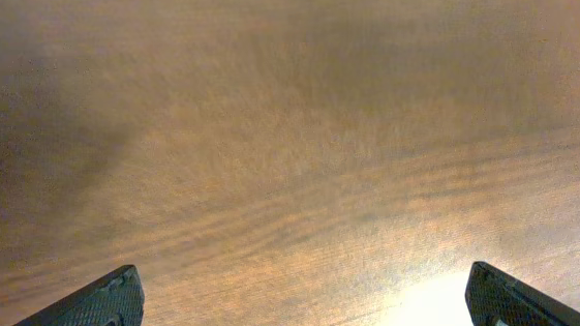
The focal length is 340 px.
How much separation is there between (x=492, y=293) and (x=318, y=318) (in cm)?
17.5

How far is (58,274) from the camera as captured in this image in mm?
221

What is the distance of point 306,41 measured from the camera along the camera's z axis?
0.930 feet

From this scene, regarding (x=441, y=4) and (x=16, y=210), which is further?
(x=441, y=4)

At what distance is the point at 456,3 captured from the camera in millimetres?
315

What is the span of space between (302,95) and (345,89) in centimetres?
3.8

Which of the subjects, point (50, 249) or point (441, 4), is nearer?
point (50, 249)

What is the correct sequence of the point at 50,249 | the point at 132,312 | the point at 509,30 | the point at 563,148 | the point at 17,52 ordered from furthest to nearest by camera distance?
the point at 509,30
the point at 563,148
the point at 17,52
the point at 50,249
the point at 132,312

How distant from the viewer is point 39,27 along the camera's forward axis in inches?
10.09

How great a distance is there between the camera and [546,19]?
0.326 m

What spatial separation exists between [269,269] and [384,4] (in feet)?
0.824

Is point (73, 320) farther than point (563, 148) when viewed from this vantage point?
No

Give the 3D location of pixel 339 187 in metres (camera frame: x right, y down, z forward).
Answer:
(0.039, 0.019, 0.258)

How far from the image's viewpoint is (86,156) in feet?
0.786

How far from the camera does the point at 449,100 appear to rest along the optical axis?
28.9 centimetres

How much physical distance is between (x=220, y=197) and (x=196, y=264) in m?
0.048

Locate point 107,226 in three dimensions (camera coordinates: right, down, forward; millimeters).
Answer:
(-123, 42, 231)

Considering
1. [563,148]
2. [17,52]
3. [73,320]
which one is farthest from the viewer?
[563,148]

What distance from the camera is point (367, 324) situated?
0.780 ft

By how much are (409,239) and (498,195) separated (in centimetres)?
9.2

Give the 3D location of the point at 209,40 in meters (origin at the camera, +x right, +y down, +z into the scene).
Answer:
(-0.064, -0.098, 0.272)

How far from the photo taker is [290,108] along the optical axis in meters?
0.268

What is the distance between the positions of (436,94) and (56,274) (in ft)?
1.036
